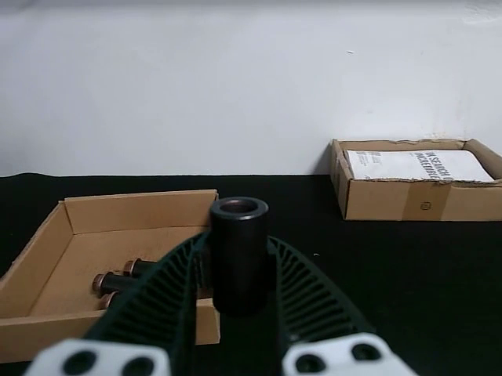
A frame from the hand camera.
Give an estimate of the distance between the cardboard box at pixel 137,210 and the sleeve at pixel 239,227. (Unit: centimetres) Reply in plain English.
Going straight from the cardboard box at pixel 137,210 to the sleeve at pixel 239,227 covers 27.7 cm.

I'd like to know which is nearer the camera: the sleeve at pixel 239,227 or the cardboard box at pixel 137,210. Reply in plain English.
Comparing how far the sleeve at pixel 239,227 and the cardboard box at pixel 137,210 are from the camera, the nearer is the sleeve.

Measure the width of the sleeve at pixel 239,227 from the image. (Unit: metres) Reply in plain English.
To grasp the sleeve at pixel 239,227, the gripper must open about 0.019 m.

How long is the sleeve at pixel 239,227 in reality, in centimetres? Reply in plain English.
The longest measurement of the sleeve at pixel 239,227 is around 4.1 cm.

